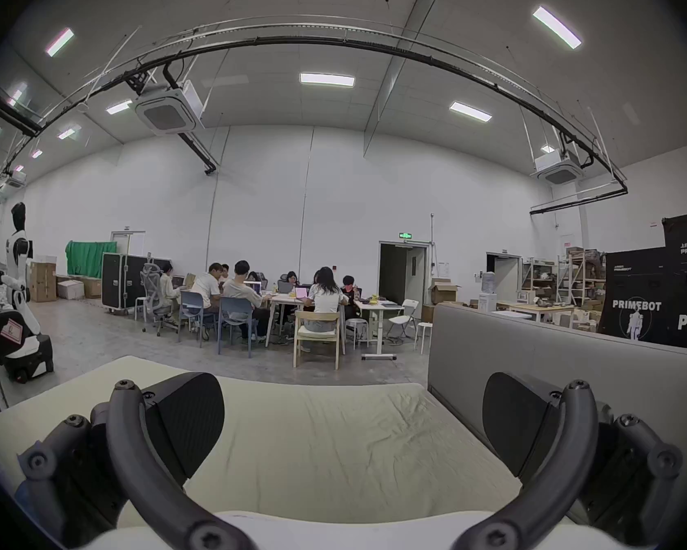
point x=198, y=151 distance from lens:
4.39 m
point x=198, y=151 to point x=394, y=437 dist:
6.30 m
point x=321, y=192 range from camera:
6.06 m
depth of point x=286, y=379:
2.34 m
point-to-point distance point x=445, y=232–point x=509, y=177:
4.09 m
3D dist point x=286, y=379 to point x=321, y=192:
5.02 m
